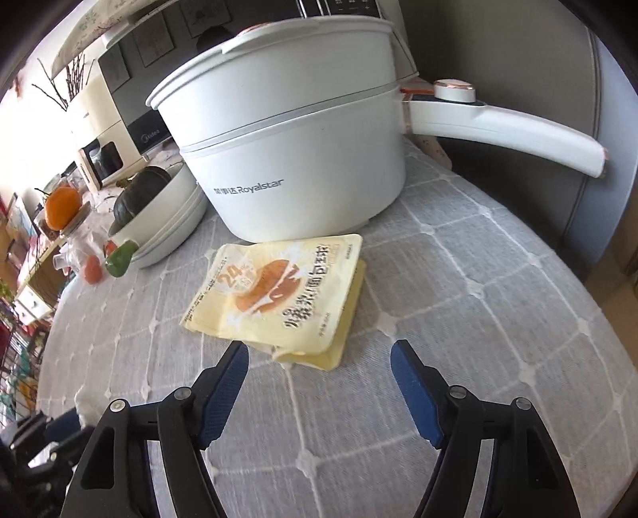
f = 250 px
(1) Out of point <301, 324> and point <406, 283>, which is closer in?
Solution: point <301, 324>
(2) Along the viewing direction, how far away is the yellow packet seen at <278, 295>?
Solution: 13.9 centimeters
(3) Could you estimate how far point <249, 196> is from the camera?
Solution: 15.7 centimeters
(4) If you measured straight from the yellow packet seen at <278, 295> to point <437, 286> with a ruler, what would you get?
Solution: 9.8 centimeters
